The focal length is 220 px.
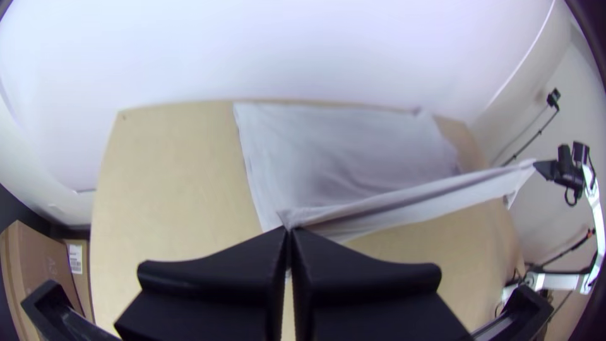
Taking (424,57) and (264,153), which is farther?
(424,57)

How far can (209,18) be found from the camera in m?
0.277

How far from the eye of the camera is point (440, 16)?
0.324 metres

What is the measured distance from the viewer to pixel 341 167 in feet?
1.323

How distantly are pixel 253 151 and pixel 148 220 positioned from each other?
0.697 ft

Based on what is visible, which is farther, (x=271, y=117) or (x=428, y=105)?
(x=428, y=105)

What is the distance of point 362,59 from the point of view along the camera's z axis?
43.1cm

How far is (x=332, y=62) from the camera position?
0.426 metres

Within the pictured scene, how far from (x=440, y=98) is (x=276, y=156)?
657 millimetres

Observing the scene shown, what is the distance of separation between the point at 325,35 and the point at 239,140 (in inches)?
10.50

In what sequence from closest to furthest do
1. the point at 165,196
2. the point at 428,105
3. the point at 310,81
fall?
the point at 165,196 → the point at 310,81 → the point at 428,105

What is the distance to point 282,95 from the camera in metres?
0.478

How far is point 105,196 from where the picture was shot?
10.49 inches

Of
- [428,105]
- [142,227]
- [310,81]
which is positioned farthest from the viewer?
[428,105]

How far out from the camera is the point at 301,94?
19.28 inches

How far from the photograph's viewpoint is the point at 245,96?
0.454 metres

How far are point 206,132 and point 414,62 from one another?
53.7 cm

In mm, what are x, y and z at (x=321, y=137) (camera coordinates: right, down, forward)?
(66, -73, 437)

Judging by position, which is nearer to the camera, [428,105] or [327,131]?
[327,131]

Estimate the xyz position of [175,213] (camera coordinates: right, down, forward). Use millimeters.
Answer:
(-168, 60, 289)

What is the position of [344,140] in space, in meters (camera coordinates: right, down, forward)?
(0.117, -0.069, 0.448)

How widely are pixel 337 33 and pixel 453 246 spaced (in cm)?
52.3

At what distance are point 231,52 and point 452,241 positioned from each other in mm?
609
